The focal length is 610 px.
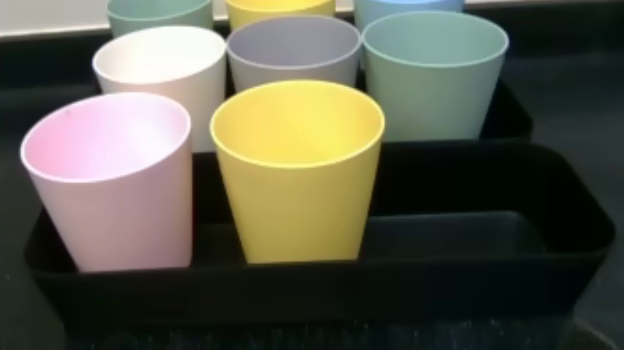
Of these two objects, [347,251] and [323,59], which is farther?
[323,59]

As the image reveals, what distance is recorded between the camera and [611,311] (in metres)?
0.299

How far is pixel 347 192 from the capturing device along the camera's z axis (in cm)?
26.4

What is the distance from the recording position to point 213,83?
337mm

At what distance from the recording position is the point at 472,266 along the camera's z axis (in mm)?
271

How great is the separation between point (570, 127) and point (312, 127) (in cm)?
20.8

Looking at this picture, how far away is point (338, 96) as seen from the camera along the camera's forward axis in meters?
0.294

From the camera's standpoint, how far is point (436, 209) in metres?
0.352

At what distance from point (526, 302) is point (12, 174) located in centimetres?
32.0

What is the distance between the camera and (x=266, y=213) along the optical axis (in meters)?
0.266

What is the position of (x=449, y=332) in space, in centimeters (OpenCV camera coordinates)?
(6.1, 7.1, 28.9)

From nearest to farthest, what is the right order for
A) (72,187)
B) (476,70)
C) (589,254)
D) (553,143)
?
(72,187), (589,254), (476,70), (553,143)

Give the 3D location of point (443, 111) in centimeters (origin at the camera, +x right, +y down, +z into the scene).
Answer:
(6.9, -3.4, 33.8)

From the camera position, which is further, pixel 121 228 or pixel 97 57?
pixel 97 57

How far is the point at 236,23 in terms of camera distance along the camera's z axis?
0.402 metres

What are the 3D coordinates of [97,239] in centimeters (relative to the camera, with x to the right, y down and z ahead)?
(-9.2, 2.8, 25.4)

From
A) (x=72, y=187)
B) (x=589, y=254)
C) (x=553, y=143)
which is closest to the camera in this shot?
(x=72, y=187)

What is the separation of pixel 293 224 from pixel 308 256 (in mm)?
22

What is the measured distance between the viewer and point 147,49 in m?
0.358

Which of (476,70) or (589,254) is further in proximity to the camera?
(476,70)

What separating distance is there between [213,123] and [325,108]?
0.187 feet

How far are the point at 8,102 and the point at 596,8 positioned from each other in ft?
1.516

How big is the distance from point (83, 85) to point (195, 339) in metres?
0.280
